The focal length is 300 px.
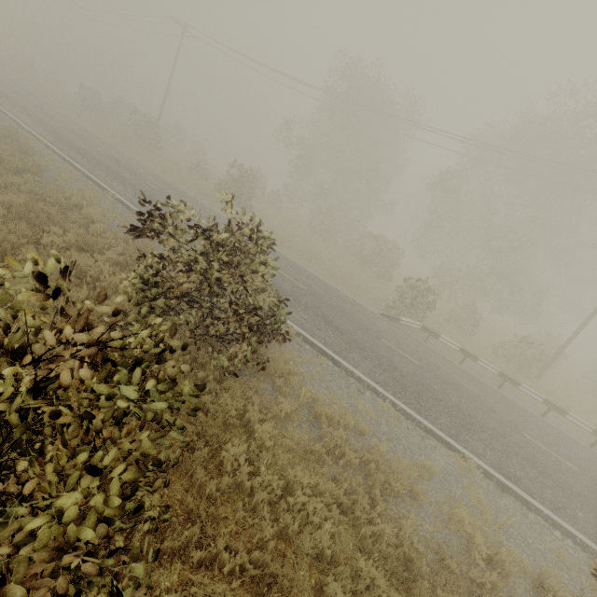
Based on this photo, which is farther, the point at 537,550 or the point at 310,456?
the point at 537,550

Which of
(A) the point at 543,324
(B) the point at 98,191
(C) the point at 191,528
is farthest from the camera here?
(A) the point at 543,324

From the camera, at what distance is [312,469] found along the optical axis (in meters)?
5.90

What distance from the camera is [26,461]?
2059 mm

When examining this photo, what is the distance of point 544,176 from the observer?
20.9 metres

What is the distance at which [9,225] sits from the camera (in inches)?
302

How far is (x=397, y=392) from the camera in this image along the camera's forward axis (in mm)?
9461

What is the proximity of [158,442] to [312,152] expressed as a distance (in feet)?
109

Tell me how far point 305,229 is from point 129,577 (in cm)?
3015

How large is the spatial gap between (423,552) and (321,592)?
2307 millimetres

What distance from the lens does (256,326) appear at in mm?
6281

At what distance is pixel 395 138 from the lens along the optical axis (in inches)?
1165

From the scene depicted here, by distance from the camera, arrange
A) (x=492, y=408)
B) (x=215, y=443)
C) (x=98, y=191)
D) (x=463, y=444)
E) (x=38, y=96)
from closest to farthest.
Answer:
(x=215, y=443), (x=463, y=444), (x=492, y=408), (x=98, y=191), (x=38, y=96)

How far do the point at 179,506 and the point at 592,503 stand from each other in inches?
453

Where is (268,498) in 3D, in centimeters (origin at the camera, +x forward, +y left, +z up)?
(484, 49, -324)

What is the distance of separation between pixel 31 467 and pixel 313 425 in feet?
18.1

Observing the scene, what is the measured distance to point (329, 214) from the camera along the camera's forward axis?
31.2 metres

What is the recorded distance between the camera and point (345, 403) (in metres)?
8.05

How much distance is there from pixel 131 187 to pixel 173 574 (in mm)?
17226

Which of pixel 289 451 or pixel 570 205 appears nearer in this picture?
pixel 289 451

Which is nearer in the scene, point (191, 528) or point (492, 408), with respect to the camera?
point (191, 528)
